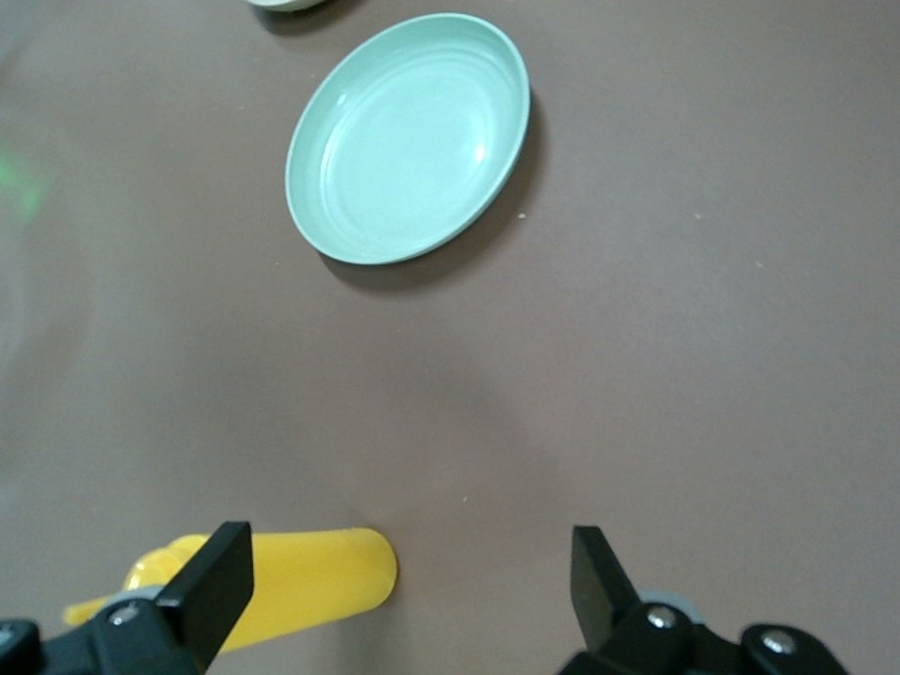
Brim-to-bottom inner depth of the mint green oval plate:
22 mm
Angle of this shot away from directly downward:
30 degrees
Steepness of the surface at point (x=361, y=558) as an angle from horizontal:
89 degrees
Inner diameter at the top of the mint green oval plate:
191 mm
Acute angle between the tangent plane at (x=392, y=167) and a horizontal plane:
1 degree
